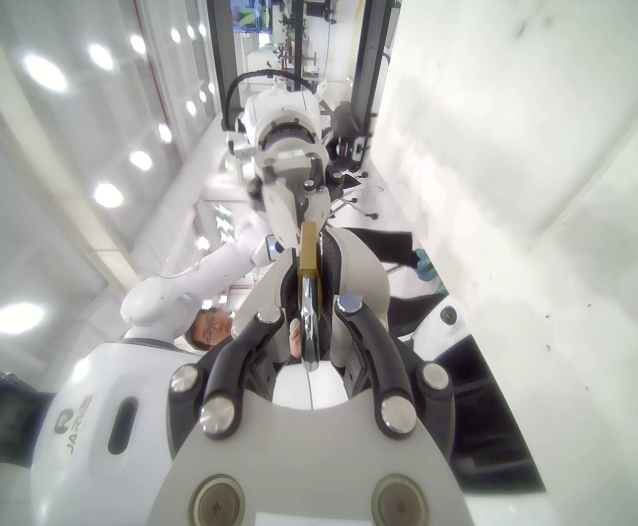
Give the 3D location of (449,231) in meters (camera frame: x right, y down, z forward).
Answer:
(0.149, -0.024, 0.263)

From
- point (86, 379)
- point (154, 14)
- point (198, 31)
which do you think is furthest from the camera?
point (198, 31)

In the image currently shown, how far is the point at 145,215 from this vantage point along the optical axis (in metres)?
4.24

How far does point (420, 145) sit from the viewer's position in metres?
0.31

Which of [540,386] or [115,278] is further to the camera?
[115,278]

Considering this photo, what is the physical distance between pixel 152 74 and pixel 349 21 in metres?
3.29

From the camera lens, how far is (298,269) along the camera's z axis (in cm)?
11.0

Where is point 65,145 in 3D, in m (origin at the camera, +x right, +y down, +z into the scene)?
(-3.221, -1.388, 2.851)

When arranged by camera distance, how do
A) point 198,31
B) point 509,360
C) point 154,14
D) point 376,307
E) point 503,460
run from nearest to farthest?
point 376,307, point 509,360, point 503,460, point 154,14, point 198,31

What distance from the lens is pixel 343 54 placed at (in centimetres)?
363.4

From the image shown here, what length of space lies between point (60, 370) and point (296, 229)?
4.94 meters

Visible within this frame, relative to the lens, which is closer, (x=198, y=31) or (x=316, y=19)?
(x=316, y=19)

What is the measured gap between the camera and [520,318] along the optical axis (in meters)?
0.18

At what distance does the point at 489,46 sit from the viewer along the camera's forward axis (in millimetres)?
190

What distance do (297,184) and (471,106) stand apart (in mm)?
184

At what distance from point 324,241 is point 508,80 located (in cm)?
20.7

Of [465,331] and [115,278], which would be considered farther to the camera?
[115,278]

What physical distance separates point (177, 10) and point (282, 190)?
19.152 ft

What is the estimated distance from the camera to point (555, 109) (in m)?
0.14

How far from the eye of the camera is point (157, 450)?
11.72 inches

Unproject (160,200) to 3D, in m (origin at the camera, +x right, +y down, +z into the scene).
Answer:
(-2.869, -0.981, 4.388)

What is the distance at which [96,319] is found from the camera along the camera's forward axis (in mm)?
3684

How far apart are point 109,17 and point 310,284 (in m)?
5.18
